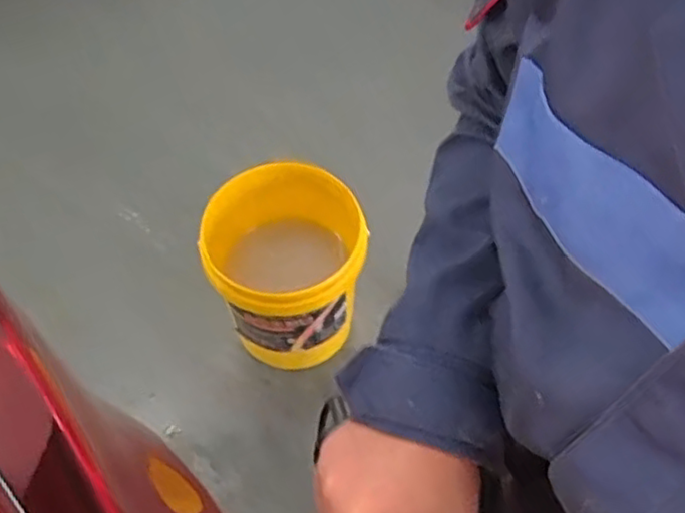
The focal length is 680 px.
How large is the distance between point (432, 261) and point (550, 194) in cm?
11.6

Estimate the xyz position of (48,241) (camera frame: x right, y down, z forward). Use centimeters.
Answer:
(-66.5, -3.3, 152.6)

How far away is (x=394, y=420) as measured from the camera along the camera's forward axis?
377 mm

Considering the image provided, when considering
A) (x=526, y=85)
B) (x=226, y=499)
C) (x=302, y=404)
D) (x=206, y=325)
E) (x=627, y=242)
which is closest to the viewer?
(x=627, y=242)

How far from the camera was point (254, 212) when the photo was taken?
130.6cm

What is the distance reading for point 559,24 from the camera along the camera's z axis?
27.1 centimetres

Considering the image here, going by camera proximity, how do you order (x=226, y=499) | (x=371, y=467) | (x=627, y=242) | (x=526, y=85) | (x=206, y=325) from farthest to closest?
(x=206, y=325)
(x=226, y=499)
(x=371, y=467)
(x=526, y=85)
(x=627, y=242)

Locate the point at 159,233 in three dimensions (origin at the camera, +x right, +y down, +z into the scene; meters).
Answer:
(-0.461, -0.057, 1.708)

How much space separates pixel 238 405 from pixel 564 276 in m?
1.22

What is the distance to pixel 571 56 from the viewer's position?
26.4 cm

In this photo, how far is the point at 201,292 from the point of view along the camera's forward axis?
5.723 ft

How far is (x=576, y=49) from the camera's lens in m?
0.26

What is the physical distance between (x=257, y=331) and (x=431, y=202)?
0.90 meters

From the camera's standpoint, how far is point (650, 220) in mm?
253

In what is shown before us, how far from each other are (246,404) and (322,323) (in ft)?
0.96

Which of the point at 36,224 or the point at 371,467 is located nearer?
the point at 371,467

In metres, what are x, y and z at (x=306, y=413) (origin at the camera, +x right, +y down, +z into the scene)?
(-0.075, 0.326, 1.411)

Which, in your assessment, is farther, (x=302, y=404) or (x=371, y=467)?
(x=302, y=404)

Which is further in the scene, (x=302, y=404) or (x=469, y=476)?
(x=302, y=404)

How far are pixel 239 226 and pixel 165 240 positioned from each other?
48.7 centimetres

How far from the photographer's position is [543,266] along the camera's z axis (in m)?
0.31

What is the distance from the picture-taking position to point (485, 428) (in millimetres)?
373

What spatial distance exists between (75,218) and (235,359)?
1.628ft
